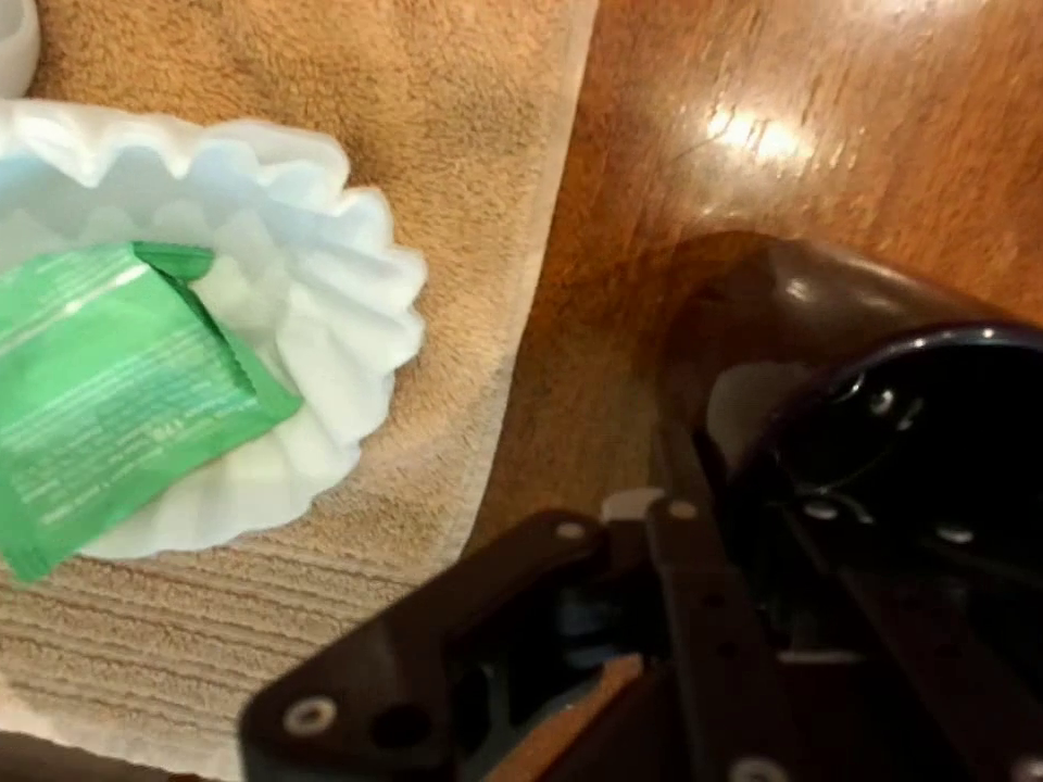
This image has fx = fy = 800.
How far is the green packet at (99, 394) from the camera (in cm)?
22.2
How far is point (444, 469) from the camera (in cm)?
27.1
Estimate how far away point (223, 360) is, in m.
0.229
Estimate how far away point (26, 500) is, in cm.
22.1
